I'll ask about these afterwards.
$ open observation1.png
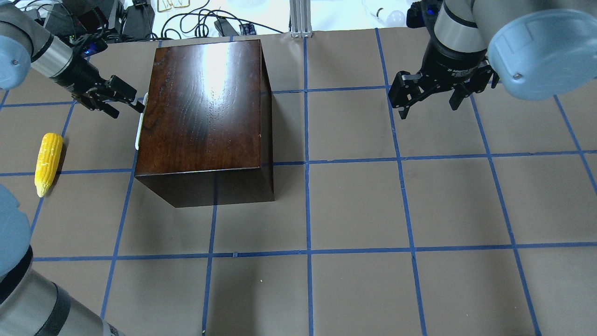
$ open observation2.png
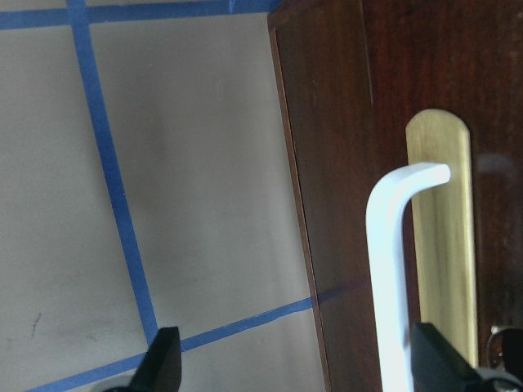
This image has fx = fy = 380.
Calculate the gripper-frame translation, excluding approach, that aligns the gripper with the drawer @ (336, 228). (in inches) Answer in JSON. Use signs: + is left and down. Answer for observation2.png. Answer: {"left_in": -1.4, "down_in": -1.0}
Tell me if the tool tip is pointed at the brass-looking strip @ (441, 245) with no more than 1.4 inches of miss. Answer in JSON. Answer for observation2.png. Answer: {"value": false}
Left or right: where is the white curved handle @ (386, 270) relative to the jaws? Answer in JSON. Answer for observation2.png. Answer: {"value": "right"}
